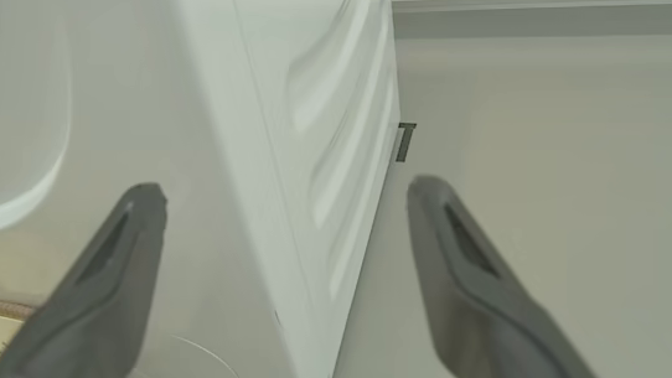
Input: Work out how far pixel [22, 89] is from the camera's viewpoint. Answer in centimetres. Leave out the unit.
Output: 34.9
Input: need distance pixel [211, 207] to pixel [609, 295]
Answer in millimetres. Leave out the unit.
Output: 432
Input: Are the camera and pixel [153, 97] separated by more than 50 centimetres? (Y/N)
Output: N
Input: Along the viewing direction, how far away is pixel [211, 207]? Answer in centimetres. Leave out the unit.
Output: 35.5
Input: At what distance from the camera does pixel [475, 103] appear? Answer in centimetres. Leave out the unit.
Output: 83.8
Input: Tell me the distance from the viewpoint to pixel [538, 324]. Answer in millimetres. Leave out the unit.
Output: 82
